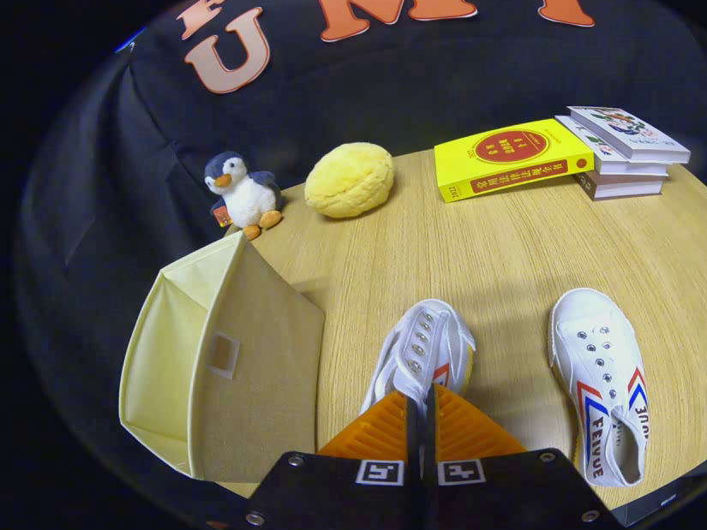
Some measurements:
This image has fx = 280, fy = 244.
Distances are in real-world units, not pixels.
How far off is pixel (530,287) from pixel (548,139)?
31.2 cm
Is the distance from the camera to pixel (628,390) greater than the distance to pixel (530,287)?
Nope
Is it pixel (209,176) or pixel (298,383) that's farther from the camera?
Pixel (209,176)
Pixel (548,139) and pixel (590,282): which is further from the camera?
Pixel (548,139)
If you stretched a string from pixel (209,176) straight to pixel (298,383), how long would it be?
50.1 cm
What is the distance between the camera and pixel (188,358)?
32.6 cm
